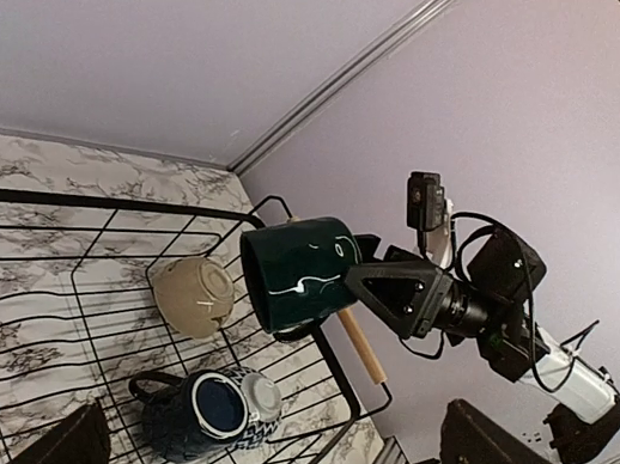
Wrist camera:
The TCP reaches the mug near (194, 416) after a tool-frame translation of 72 mm to the left, 224 mm down and 175 mm forward.
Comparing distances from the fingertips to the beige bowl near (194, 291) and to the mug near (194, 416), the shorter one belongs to the mug.
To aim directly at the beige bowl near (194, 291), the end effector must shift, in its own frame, down.
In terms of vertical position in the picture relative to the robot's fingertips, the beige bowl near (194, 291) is further up.
